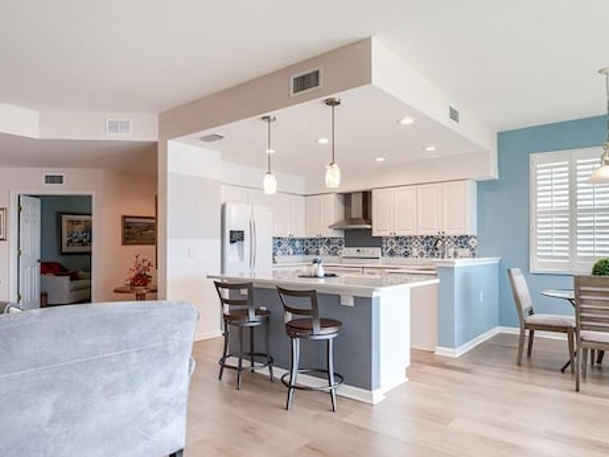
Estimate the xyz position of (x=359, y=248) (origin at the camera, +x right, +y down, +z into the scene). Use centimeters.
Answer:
(95, 37, 718)

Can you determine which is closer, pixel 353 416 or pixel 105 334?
pixel 105 334

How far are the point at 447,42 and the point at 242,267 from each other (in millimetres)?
3744

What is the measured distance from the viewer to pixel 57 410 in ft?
5.31

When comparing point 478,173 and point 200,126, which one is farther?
point 478,173

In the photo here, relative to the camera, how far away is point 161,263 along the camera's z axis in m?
4.92

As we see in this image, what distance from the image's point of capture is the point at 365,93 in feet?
11.3

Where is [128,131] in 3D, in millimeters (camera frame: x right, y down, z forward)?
(-2161, -1184, 5121)

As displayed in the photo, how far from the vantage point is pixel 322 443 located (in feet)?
8.12

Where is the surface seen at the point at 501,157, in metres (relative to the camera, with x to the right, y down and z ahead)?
(2.78, -0.99, 5.99)

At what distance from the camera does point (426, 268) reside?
543 cm

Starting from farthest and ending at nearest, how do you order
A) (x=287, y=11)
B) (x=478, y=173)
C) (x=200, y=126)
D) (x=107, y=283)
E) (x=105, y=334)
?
(x=107, y=283)
(x=478, y=173)
(x=200, y=126)
(x=287, y=11)
(x=105, y=334)

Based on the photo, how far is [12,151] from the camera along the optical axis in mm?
5543

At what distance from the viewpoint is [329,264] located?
6534mm

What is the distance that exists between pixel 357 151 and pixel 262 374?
10.4 feet

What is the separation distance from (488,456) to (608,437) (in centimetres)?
88

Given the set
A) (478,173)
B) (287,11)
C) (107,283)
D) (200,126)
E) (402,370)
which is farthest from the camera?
(107,283)

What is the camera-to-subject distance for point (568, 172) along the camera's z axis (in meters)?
5.52

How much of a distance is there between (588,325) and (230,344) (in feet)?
10.6

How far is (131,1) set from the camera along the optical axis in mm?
2742

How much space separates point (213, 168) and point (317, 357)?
3017 mm

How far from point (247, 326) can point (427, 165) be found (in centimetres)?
384
